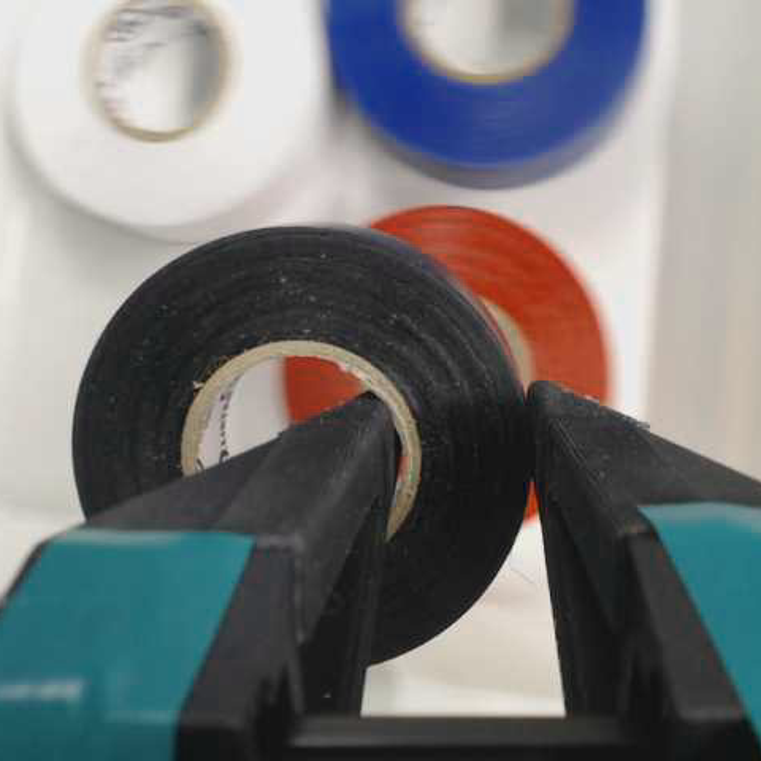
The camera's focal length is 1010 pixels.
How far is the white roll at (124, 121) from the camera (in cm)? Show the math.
Actual span ~ 7.4 cm
Edges: (13, 121), (330, 121)
Apparent span = 330 - 13 = 317 px
Distance from the camera = focal length * actual span / apparent span = 1010 * 7.4 / 317 = 23.6 cm
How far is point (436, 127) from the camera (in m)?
0.22
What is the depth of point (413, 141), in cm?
22.1
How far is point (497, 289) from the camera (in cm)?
21.5
